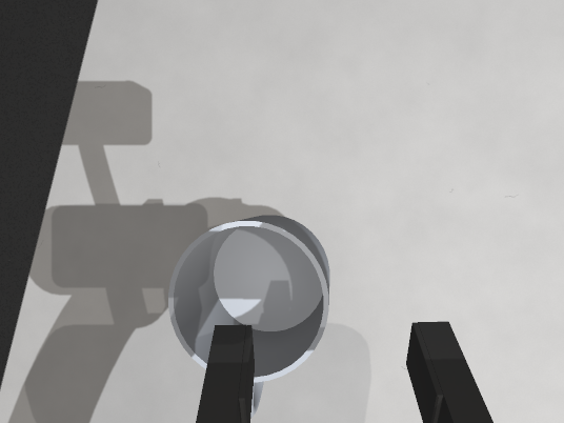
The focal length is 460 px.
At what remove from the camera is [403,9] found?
0.329 m

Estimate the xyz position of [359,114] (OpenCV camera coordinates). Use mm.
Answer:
(57, -72, 334)

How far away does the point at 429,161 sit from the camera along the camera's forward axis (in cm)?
33.0

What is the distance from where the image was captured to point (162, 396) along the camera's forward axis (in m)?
0.357

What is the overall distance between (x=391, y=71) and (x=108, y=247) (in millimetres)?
253

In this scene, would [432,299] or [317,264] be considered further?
[432,299]

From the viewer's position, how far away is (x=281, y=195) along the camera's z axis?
34.2 centimetres

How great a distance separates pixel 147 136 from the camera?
352mm

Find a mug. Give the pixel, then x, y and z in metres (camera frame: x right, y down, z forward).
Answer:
(254, 293), at (-0.021, 0.061, 0.343)

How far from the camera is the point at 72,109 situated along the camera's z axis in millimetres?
359

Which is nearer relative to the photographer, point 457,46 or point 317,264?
point 317,264

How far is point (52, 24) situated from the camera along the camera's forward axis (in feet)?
3.564

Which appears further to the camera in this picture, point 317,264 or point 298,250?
point 298,250

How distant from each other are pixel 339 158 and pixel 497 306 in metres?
0.157

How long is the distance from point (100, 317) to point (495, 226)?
306mm

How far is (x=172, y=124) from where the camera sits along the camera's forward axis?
0.350 metres

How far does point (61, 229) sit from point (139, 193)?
2.74 inches

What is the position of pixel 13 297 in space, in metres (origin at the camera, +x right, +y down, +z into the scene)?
(-0.646, 0.206, 1.116)
